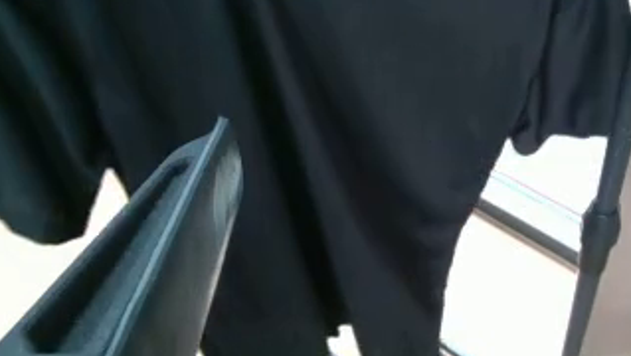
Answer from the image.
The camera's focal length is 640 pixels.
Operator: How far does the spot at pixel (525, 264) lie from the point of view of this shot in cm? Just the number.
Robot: 138.1
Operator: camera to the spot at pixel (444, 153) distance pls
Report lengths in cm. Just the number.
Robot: 49.9
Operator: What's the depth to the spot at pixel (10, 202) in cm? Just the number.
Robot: 50.6
